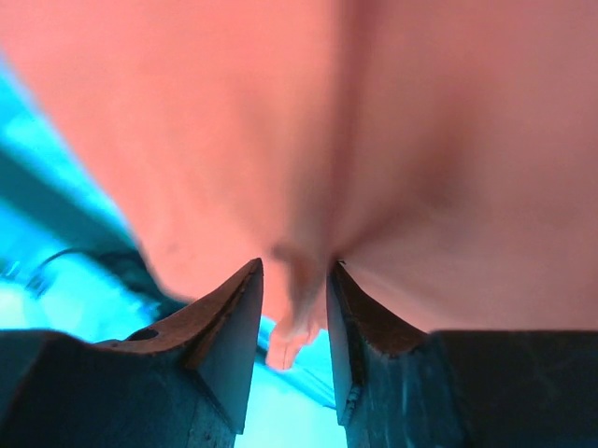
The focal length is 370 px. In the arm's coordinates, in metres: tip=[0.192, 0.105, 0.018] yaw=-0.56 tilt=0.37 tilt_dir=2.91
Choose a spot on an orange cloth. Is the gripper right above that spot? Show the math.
Orange cloth: at (409, 140)
Where the gripper would land: (303, 245)
Error right in the picture ≈ 0.029 m
Error up in the picture ≈ 0.062 m
Picture right, in the arm's axes = (cos(yaw), sin(yaw)) = (cos(-0.56), sin(-0.56)) = (0.847, -0.531)
Picture up, in the arm's axes = (-sin(yaw), cos(yaw)) = (0.531, 0.847)
Move = error right * picture right + error up * picture up = 0.029 * (0.847, -0.531) + 0.062 * (0.531, 0.847) = (0.057, 0.037) m
Goal = tip + move = (0.192, 0.105) + (0.057, 0.037) = (0.249, 0.142) m
Distance to move = sqrt(0.057^2 + 0.037^2) = 0.068 m
Lined up (within 0.02 m)? 0.068 >= 0.02, so no
